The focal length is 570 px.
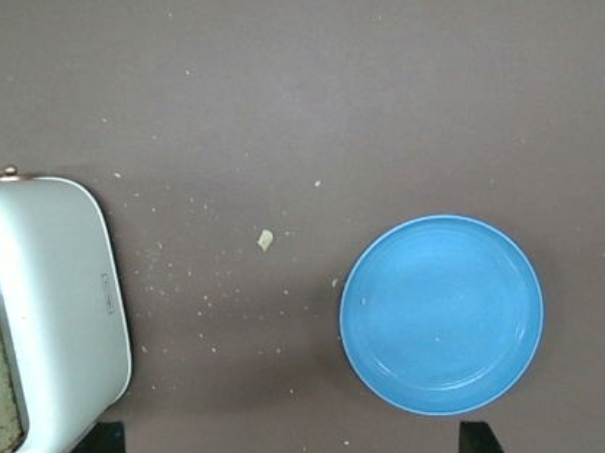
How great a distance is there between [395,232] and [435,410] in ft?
0.601

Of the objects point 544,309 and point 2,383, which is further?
point 544,309

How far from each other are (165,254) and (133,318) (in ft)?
0.240

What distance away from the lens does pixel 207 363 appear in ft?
1.896

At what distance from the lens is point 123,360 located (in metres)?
0.546

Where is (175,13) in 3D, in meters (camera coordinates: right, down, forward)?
(-0.122, -0.205, 0.546)

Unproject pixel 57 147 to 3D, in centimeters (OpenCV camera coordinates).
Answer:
(-23.9, -7.7, 56.2)

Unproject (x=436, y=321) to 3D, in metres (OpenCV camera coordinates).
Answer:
(0.135, 0.095, 0.562)

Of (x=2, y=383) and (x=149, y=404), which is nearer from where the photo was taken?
(x=2, y=383)

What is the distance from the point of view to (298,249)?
564 millimetres

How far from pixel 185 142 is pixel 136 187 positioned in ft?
0.218

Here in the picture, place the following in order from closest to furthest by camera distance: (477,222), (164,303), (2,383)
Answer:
(2,383) < (477,222) < (164,303)

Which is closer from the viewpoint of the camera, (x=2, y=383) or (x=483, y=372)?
(x=2, y=383)

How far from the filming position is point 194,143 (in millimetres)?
558

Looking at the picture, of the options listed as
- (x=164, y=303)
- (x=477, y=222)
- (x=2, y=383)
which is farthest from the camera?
(x=164, y=303)

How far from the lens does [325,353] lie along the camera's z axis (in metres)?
0.573

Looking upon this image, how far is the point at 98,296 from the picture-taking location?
0.510m

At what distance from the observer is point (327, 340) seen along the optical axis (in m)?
0.572

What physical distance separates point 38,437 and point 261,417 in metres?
0.224

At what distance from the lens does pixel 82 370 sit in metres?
0.461

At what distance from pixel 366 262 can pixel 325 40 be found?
0.220 m

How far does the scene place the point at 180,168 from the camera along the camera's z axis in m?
0.560

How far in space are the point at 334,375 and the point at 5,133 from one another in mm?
404
